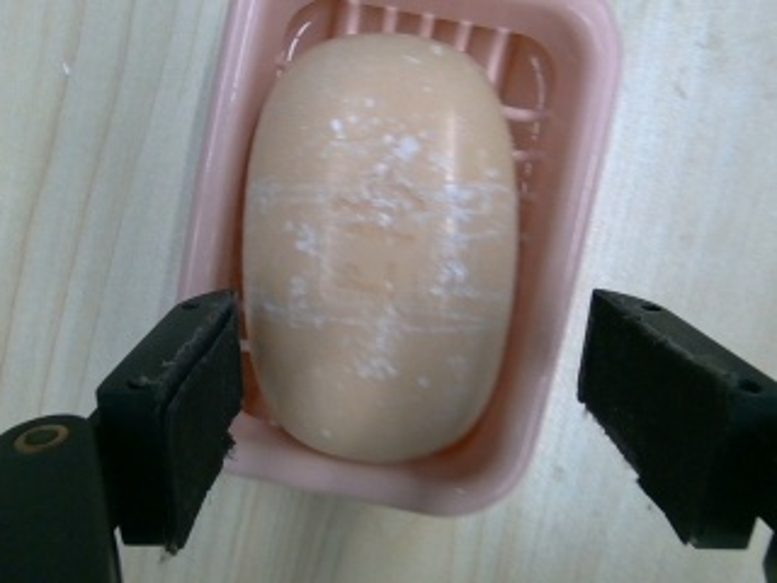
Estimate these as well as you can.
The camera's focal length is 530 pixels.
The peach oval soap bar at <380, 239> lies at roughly 4 in from the camera.
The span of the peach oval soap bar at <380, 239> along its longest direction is 4 in.
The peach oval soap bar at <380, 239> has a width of 2 in.
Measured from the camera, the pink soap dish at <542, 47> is 5 in away.
